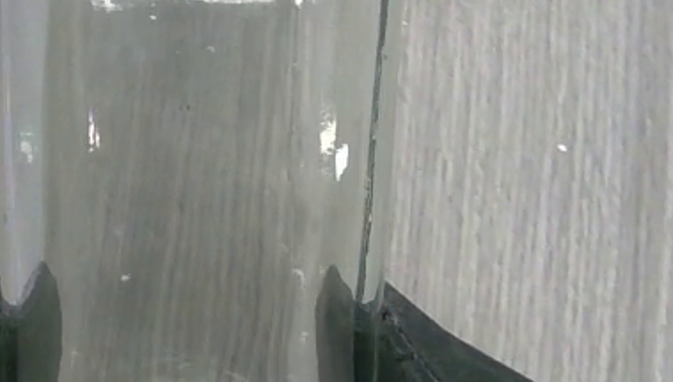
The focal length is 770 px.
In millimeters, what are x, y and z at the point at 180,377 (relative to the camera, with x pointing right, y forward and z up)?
(-42, 202, -50)

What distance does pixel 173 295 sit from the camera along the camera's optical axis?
20.4 centimetres

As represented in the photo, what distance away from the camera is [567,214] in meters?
0.216

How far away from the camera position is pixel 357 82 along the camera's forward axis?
21.5 cm

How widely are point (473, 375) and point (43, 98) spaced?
0.528 ft

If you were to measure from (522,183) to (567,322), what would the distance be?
0.124 ft

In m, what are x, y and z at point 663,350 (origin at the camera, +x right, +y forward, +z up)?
(0.082, 0.213, -0.041)

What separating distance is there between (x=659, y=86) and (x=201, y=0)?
0.125m

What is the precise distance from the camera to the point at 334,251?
0.686ft

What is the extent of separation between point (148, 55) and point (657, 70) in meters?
0.137

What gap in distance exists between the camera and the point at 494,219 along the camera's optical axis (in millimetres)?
215

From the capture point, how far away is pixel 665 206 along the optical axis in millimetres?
217

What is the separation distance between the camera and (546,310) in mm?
213

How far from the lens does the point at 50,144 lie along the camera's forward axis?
0.209 metres

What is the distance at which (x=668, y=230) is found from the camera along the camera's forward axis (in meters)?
0.216

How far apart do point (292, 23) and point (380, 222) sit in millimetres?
60

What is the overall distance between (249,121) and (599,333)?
106 millimetres

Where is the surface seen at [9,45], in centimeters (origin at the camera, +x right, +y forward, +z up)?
(-9.7, 21.6, 4.4)
